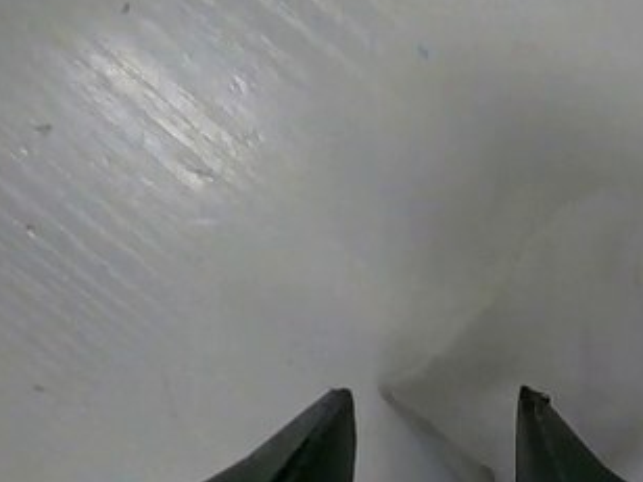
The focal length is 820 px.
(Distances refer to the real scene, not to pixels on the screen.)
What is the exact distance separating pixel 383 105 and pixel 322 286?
0.124 feet

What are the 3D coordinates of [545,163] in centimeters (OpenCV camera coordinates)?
(4.2, -1.5, 15.3)

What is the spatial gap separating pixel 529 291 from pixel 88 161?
0.09 m

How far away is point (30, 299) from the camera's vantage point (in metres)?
0.18

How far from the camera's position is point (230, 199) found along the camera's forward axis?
164 mm

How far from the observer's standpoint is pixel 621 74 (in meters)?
0.15

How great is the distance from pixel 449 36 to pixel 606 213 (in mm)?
45

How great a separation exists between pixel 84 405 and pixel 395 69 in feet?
0.31

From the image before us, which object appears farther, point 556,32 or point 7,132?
point 7,132

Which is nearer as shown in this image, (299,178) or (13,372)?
(299,178)

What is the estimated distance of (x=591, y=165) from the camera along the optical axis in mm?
152

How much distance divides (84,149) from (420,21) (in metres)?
0.07

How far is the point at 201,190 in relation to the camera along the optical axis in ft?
0.54

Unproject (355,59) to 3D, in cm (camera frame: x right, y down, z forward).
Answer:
(0.7, -3.3, 15.4)

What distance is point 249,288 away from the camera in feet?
0.55

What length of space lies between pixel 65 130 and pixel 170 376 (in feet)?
0.17

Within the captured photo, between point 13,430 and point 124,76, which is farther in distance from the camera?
point 13,430

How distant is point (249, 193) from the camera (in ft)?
0.54

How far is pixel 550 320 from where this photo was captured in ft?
0.53

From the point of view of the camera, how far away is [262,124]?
16.0 cm

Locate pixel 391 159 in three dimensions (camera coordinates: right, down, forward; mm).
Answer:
(14, -15, 158)
